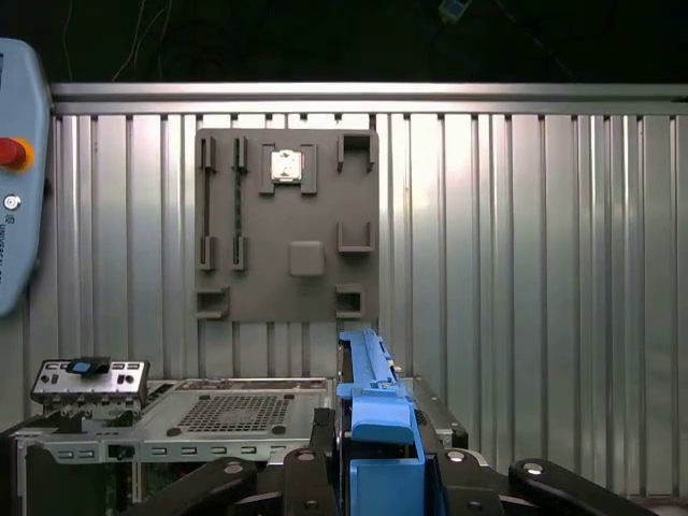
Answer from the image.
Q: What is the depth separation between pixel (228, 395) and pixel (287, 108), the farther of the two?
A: about 6.6 centimeters
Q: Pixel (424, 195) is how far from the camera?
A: about 49.5 centimeters
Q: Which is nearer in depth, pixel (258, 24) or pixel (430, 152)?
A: pixel (430, 152)
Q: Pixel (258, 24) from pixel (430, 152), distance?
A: about 109.0 centimeters
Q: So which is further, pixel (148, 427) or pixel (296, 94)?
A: pixel (296, 94)
